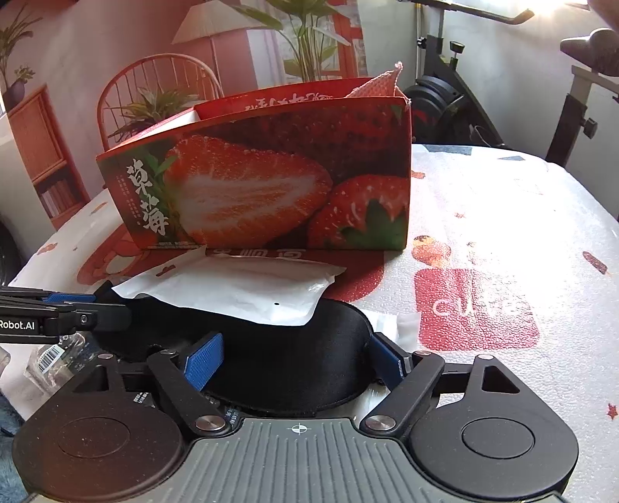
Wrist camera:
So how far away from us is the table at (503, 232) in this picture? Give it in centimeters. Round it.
23
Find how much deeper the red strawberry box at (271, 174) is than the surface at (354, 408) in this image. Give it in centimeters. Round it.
9
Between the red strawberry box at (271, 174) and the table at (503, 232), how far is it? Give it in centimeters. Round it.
23
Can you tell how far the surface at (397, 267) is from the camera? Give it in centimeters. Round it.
23
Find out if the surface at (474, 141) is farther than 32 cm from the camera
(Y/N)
Y.
